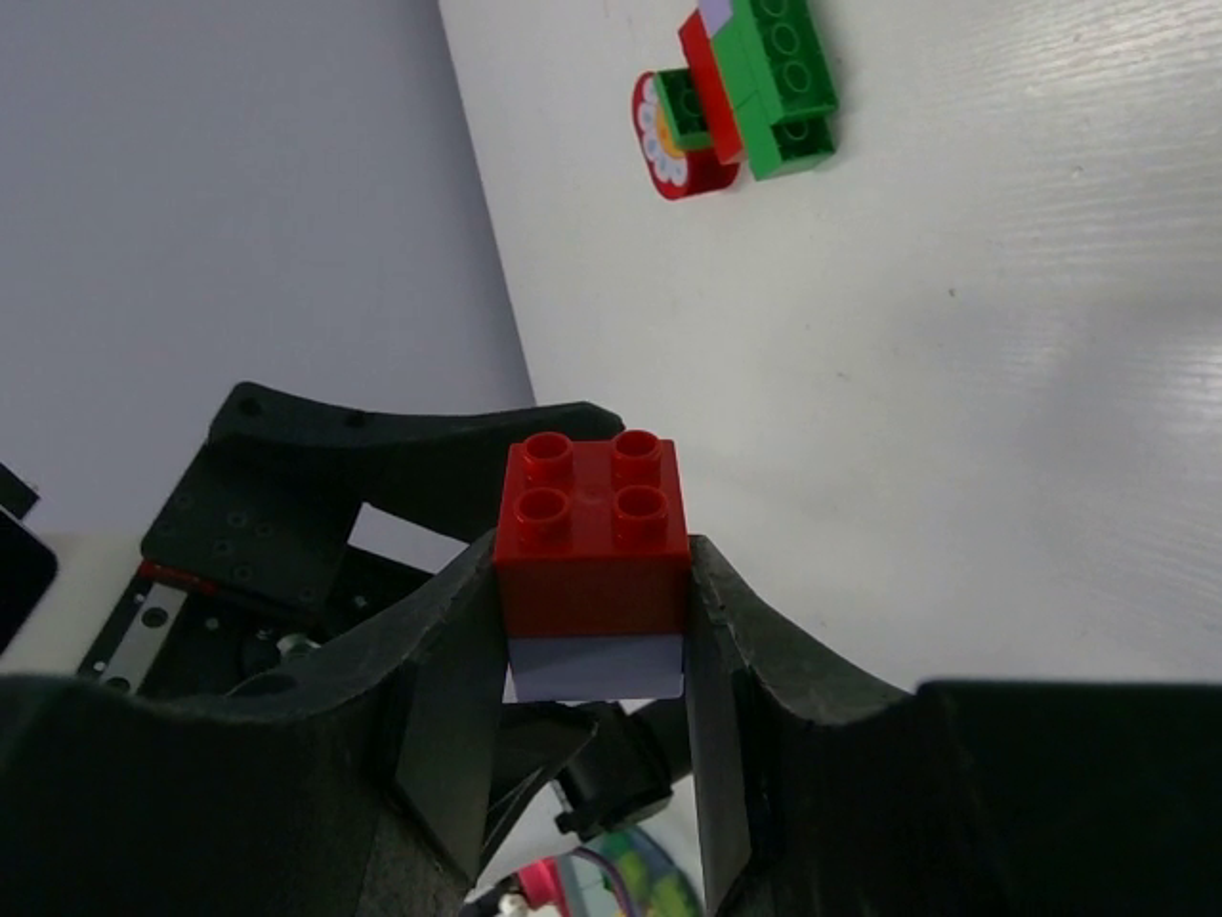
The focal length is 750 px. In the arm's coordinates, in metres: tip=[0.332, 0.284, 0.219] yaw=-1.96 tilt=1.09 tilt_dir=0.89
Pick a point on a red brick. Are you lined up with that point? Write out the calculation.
Red brick: at (594, 535)
Where the gripper would land if lowered vertically: (1178, 334)
Offset right in the image ≈ 0.013 m (measured parallel to the ground, though from here the point appears left of the landing spot)
Offset up in the image ≈ 0.016 m (measured parallel to the ground, though from here the point appears below the landing spot)
Image right, in the arm's axes = (cos(yaw), sin(yaw)) = (cos(-1.96), sin(-1.96)) = (-0.379, -0.925)
Image up, in the arm's axes = (-sin(yaw), cos(yaw)) = (0.925, -0.379)
Move = offset right × image right + offset up × image up = 0.013 × (-0.379, -0.925) + 0.016 × (0.925, -0.379) = (0.010, -0.018) m
New position = tip + move = (0.332, 0.284) + (0.010, -0.018) = (0.342, 0.266) m
Length of the move = √(0.010² + (-0.018)²) = 0.021 m
Lined up (within 0.02 m)? 0.021 ≥ 0.02, so no
